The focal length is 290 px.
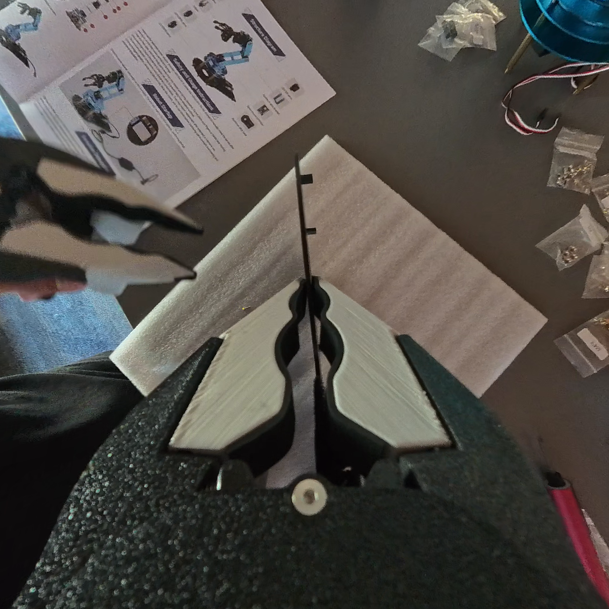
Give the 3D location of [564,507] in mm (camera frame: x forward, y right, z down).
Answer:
(230, 214, 167)

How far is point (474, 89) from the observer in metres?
0.305

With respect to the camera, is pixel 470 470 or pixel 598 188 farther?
pixel 598 188

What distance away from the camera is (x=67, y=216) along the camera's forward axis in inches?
8.35

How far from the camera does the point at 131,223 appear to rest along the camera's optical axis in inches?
8.99

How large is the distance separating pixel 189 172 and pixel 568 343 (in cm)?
40.8

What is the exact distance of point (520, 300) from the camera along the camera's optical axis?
0.884 ft

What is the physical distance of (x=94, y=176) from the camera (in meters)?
0.205

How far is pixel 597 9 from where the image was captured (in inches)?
8.97

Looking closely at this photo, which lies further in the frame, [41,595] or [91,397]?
[91,397]

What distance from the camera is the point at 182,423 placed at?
68 mm

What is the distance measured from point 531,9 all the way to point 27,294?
46.7cm

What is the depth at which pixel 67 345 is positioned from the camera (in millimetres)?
1435

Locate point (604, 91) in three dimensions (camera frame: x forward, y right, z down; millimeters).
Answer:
(294, 306, -217)

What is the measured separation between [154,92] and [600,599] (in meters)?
0.451

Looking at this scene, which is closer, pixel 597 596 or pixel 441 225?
pixel 597 596

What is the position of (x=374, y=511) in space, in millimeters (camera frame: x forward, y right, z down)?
(48, 12, 35)

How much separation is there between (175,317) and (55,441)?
0.416ft

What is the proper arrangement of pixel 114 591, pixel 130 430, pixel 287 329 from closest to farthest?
pixel 114 591
pixel 130 430
pixel 287 329

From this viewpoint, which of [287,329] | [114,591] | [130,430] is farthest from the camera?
[287,329]

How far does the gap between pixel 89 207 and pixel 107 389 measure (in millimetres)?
164

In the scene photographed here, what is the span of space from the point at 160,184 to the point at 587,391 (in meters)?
0.460

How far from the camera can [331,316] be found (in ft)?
0.342
